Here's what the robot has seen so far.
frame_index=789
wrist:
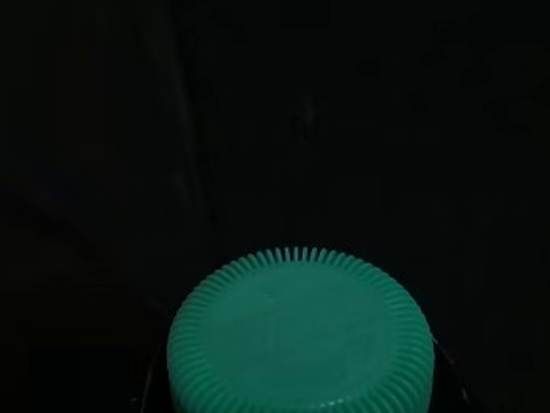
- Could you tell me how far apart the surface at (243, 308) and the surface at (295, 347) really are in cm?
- 0.9 centimetres
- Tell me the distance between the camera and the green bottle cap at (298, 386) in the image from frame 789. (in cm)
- 6.8 centimetres
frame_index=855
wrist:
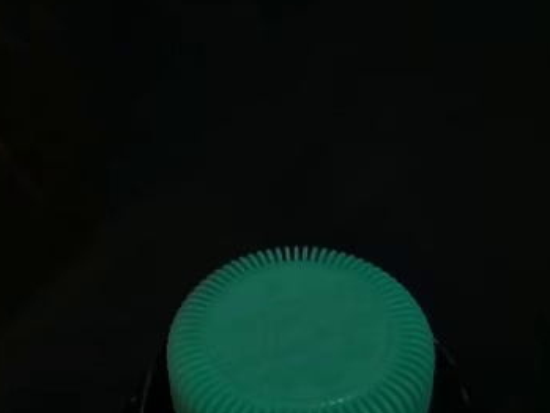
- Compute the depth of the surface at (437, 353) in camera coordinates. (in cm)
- 8.8 centimetres
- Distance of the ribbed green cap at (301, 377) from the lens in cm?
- 6.9 centimetres
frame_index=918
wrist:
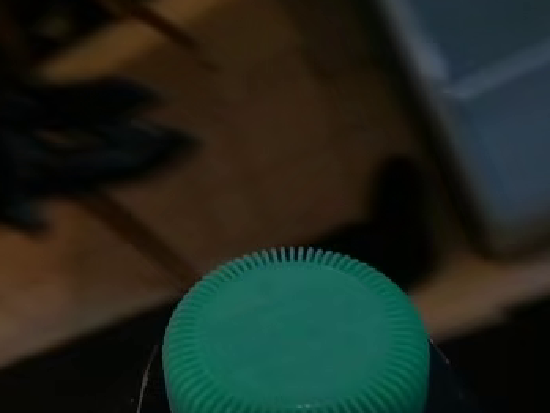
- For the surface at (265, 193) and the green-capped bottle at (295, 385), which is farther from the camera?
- the surface at (265, 193)
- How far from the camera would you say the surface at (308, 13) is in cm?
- 92.2 centimetres
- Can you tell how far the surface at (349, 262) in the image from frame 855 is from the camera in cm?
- 8.2 centimetres
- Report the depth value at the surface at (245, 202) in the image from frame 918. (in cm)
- 95.0 centimetres
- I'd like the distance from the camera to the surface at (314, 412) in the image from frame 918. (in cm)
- 6.2 centimetres
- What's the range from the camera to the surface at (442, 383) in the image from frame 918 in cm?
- 7.9 centimetres
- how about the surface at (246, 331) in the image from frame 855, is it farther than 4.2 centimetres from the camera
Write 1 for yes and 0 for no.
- 1
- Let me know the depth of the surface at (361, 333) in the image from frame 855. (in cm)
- 7.3 centimetres
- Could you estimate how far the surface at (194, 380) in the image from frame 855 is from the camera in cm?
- 7.0 centimetres
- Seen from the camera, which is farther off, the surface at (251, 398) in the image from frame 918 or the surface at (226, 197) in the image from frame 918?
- the surface at (226, 197) in the image from frame 918
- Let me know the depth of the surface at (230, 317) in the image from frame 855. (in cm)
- 7.6 centimetres
